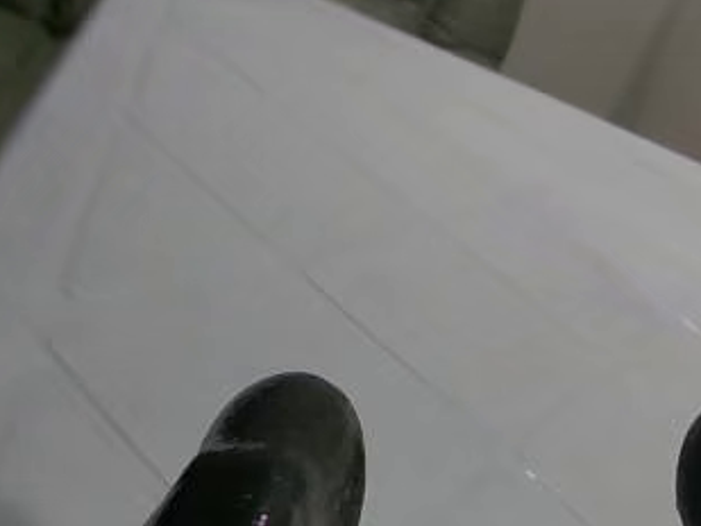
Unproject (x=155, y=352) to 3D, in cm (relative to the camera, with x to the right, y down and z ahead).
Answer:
(-5.2, 2.5, 25.2)

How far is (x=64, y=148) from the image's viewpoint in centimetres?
33.7

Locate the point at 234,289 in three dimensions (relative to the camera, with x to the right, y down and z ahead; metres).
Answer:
(-0.037, 0.009, 0.298)

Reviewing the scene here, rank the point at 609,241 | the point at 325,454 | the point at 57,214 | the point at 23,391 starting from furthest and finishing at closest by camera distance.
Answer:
the point at 609,241, the point at 57,214, the point at 23,391, the point at 325,454

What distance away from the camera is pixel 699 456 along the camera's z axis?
9.4cm

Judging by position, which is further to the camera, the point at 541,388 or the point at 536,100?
the point at 536,100

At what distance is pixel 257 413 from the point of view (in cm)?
8.8

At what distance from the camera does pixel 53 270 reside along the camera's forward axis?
26.7cm

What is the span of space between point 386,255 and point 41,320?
156 mm

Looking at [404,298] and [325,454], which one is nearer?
[325,454]

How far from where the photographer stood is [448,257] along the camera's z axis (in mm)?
393

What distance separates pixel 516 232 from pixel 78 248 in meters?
0.24

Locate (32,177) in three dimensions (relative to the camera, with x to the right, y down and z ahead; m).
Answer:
(-0.102, -0.026, 0.309)

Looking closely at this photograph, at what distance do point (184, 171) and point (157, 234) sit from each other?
0.191 feet

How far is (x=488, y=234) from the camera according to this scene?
43.9cm

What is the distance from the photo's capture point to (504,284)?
393 mm

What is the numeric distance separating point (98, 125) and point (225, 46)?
0.17m

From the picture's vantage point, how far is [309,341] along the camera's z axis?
289mm

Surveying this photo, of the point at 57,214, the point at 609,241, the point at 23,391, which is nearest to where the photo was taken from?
the point at 23,391

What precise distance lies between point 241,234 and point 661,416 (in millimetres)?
176

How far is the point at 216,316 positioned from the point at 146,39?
0.24 meters

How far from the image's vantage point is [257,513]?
0.225ft

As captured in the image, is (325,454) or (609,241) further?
(609,241)
